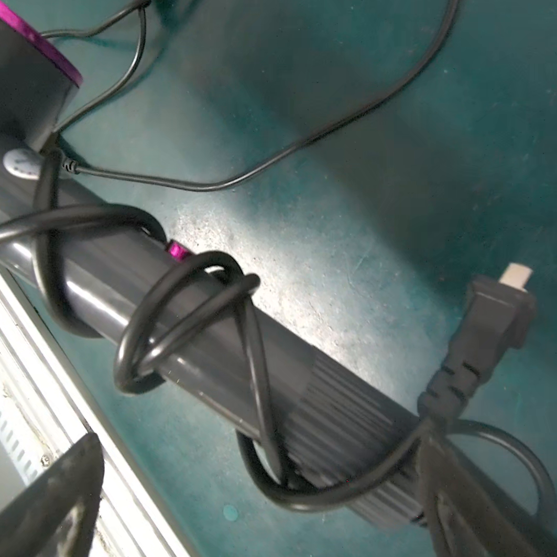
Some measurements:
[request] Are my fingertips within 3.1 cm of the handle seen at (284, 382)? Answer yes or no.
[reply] yes
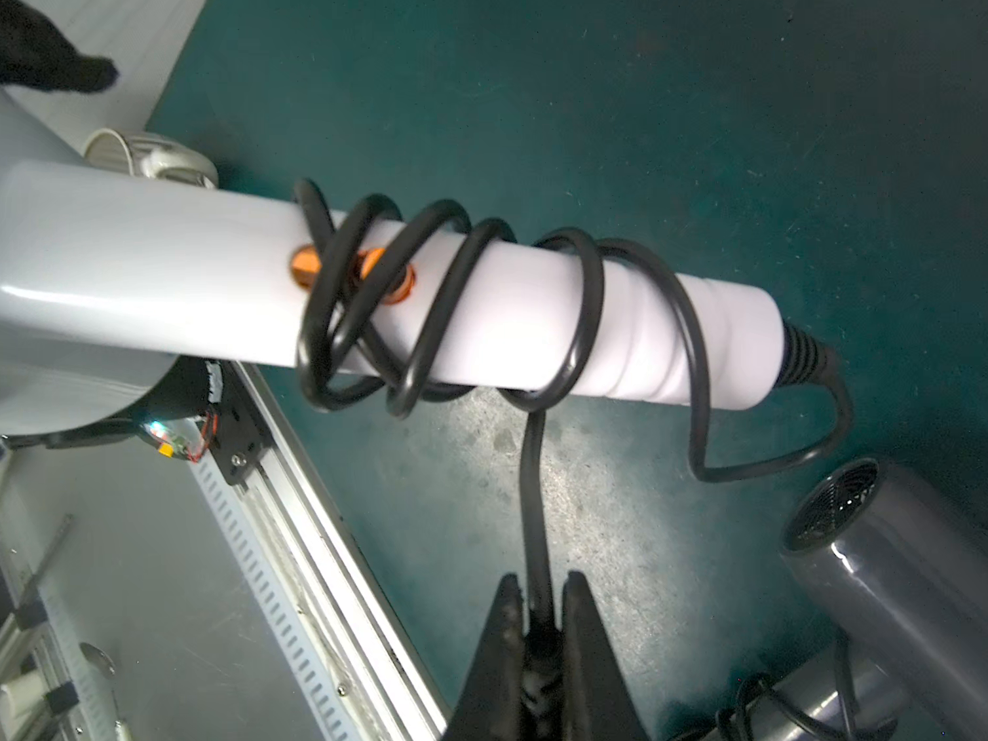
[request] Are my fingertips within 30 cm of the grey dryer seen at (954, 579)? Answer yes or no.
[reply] yes
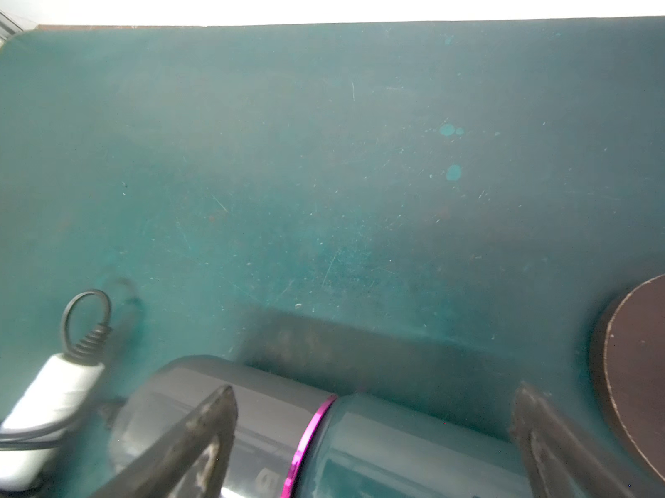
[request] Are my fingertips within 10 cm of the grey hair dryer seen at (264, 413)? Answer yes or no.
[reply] yes
